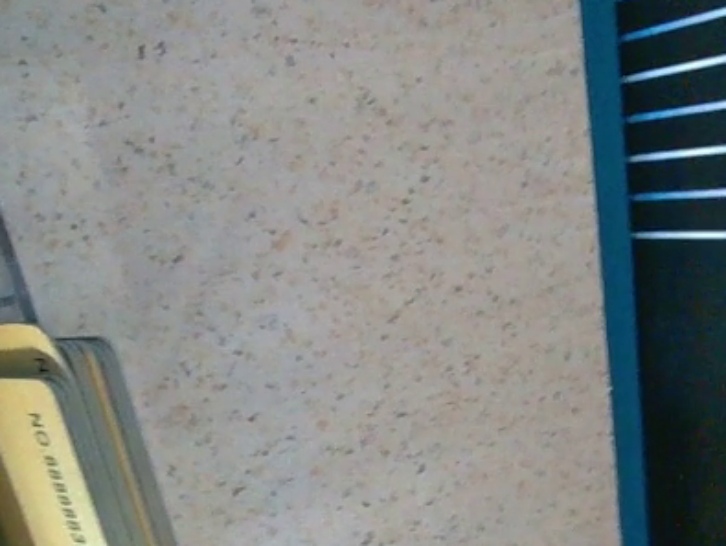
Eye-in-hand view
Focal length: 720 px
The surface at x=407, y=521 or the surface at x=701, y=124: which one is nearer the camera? the surface at x=407, y=521
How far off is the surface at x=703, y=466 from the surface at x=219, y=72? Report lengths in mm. ~303 millimeters
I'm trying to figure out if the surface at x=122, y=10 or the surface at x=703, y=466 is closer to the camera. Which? the surface at x=122, y=10
